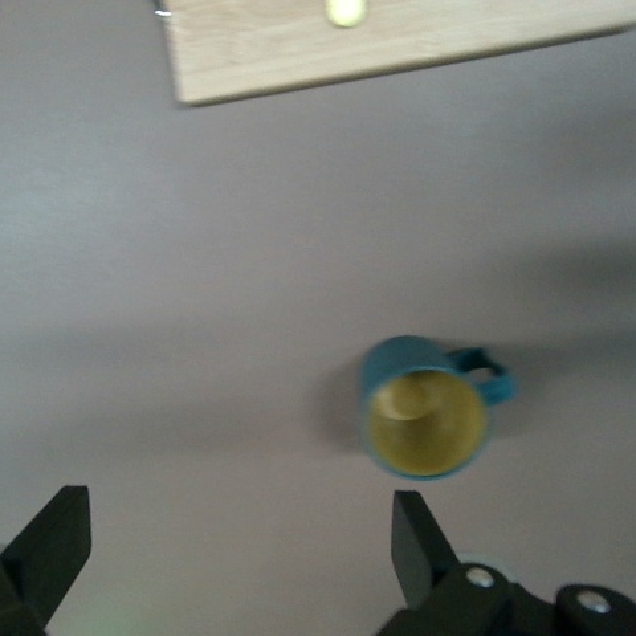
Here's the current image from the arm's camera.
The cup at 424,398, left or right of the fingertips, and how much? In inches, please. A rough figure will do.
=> 5 inches right to line up with the cup at 424,398.
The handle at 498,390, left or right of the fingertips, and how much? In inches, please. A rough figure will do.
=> 6 inches right to line up with the handle at 498,390.
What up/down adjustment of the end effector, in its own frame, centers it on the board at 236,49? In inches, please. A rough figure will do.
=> The TCP, moving up or down in the end effector's frame to center on the board at 236,49, needs to go 10 inches up.
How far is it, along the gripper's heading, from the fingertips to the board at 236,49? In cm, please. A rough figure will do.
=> I'd say 24 centimetres.
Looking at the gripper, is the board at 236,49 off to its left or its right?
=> For the board at 236,49, it's left.
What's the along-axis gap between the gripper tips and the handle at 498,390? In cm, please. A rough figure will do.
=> The handle at 498,390 is 18 centimetres ahead.
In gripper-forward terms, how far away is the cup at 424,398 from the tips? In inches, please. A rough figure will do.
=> Estimated 10 inches.
